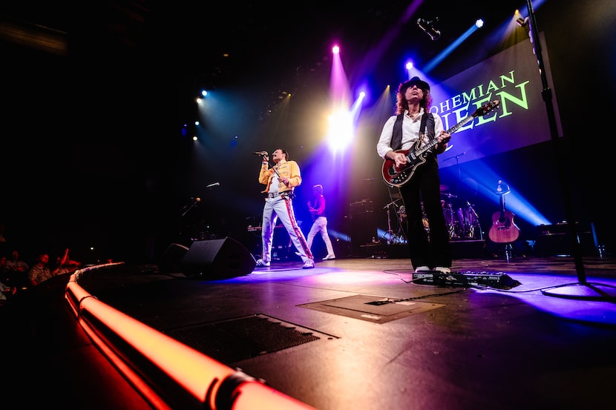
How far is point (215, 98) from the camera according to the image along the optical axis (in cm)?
986

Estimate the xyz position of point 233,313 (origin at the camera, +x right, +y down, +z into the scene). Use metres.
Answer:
(-0.45, 0.66, 1.70)

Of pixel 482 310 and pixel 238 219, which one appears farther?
pixel 238 219

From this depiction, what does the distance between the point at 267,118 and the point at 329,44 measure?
3831 millimetres

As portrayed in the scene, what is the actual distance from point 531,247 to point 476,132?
2973mm

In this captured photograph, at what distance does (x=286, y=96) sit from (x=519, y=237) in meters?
7.72

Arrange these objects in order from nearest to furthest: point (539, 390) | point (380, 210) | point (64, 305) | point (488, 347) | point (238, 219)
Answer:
1. point (539, 390)
2. point (488, 347)
3. point (64, 305)
4. point (380, 210)
5. point (238, 219)

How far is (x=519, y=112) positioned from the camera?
6211 mm

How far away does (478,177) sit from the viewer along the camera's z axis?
768 centimetres

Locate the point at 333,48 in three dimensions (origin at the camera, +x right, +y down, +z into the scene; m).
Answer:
(0.70, -4.28, 7.65)

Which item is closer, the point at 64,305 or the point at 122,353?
the point at 122,353

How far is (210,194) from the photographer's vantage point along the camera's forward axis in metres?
12.4

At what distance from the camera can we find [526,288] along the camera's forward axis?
2088mm

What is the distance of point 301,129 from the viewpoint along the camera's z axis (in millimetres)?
10492

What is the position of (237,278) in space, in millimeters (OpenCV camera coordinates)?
(-984, 1020, 3887)

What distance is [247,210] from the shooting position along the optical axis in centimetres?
1208

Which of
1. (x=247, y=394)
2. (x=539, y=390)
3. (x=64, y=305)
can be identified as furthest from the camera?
(x=64, y=305)

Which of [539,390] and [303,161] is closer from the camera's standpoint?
[539,390]

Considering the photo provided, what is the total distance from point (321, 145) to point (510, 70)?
5.92m

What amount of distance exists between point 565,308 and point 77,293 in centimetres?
310

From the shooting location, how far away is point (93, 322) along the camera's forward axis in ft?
4.89

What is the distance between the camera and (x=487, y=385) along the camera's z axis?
28.1 inches

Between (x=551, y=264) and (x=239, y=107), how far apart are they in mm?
9222
